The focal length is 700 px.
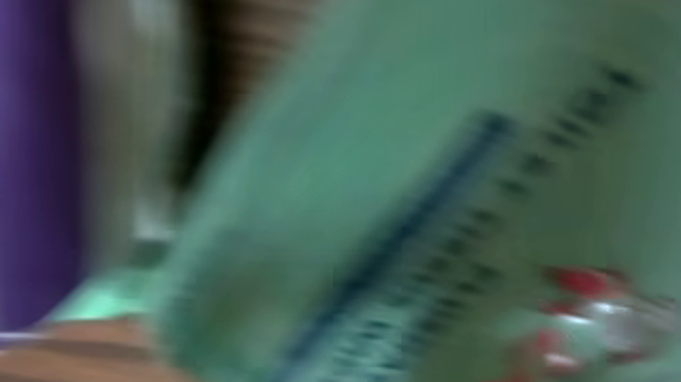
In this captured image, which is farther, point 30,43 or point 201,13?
point 201,13

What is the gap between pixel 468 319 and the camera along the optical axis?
0.108 meters

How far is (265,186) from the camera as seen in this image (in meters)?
0.099

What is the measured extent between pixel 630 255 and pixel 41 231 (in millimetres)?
80

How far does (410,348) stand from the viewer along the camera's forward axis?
0.109 metres

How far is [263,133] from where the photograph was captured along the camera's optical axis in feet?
0.319

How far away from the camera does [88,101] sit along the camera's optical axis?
76 mm

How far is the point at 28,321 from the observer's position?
8.3 cm

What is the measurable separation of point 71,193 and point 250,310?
37mm

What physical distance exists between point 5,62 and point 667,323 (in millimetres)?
97

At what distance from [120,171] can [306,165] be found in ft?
0.085

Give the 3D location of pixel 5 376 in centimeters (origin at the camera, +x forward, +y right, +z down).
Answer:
(15.2, -7.8, 4.3)

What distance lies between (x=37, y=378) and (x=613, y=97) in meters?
0.130

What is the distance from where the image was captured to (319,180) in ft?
0.322

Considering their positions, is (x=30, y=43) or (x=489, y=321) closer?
(x=30, y=43)

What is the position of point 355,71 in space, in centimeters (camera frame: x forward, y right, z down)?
(9.4, 0.2, -1.6)

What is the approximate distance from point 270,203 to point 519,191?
0.035 m

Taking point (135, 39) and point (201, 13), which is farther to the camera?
point (201, 13)

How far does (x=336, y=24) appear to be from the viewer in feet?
0.304

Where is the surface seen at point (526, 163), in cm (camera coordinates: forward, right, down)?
(9.8, 2.5, -0.4)

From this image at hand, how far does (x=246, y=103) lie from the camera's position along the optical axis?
0.113m
